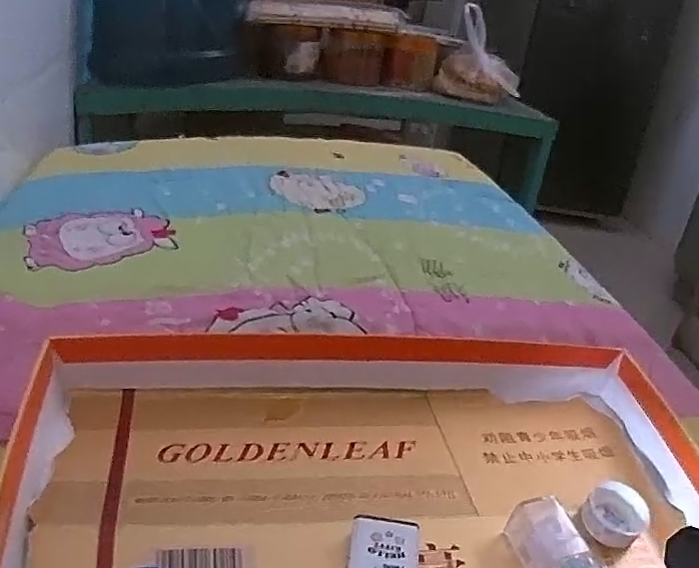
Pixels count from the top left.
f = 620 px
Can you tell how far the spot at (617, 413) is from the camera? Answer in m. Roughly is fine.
Estimated at 0.31 m.
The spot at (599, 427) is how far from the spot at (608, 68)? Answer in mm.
roughly 2035 mm
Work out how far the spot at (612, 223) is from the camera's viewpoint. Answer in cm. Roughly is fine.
It's 230 cm away.
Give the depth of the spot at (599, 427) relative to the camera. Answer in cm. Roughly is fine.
30 cm, roughly.
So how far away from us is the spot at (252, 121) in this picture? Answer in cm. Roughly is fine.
Around 116 cm.
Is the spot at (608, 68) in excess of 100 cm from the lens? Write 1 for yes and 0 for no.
1
